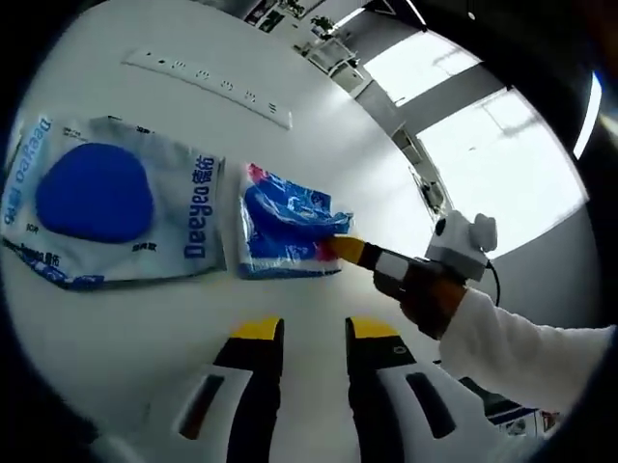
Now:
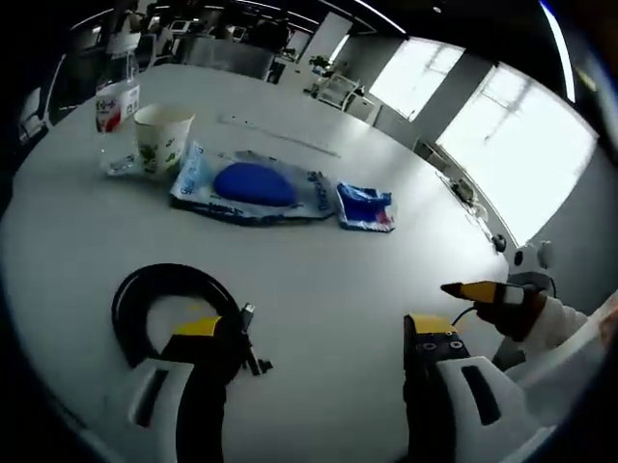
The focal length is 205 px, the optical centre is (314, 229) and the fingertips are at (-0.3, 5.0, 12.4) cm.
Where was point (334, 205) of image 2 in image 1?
[220, 244]
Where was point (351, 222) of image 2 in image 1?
[262, 262]
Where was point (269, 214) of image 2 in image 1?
[91, 270]
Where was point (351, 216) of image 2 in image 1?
[263, 250]
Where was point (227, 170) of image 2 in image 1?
[61, 162]
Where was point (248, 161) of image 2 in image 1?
[104, 140]
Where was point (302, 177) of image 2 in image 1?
[184, 173]
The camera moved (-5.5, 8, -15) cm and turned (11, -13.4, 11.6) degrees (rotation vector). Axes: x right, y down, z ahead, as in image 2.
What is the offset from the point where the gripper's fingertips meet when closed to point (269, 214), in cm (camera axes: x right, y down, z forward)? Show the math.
Match in image 1: (91, 270)
Lens distortion: too large to triangulate
Estimated depth ≈ 23.2 cm
Right of the camera = (x − centre x) × depth / focal length = (269 − 314) × 23.2 / 205 = -5.1 cm
Down from the camera = (y − centre y) × depth / focal length = (214 − 229) × 23.2 / 205 = -1.7 cm
From the fingertips = (right, down, depth) − fingertips = (-5.1, -1.7, 23.2) − (-0.3, 5.0, 12.4) = (-4.8, -6.7, 10.8) cm
Between the fingers? no
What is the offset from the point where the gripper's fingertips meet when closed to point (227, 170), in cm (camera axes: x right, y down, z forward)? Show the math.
Match in image 1: (61, 162)
Lens distortion: significant, but it mostly cancels in the depth
Without the rotation = (61, 162) rotated by (-11, 13.4, -11.6) degrees = (156, 248)
Disparity in y = 248 − 170 = 78 px
Pixels from centre = 248 − 229 = 19 px
Depth = (focal length × move down − pixels from centre × move ahead) / disparity = (205 × 8 − 19 × (-15)) / 78 = (1640 − (-285)) / 78 = 1925 / 78 = 24.7 cm
Right of the camera ≈ -11.6 cm
Down from the camera ≈ -7.9 cm
From the fingertips = (right, down, depth) − fingertips = (-11.6, -7.9, 24.7) − (-0.3, 5.0, 12.4) = (-11.3, -12.9, 12.3) cm
Between the fingers? no
